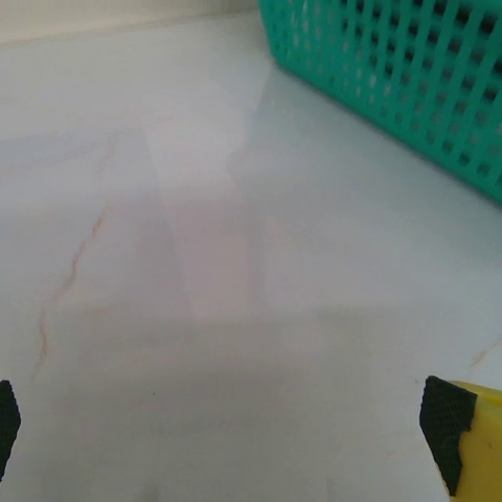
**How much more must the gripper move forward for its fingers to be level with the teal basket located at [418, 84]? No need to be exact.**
About 16 centimetres

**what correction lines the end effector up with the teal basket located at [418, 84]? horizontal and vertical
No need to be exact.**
Right by 11 centimetres, then up by 6 centimetres

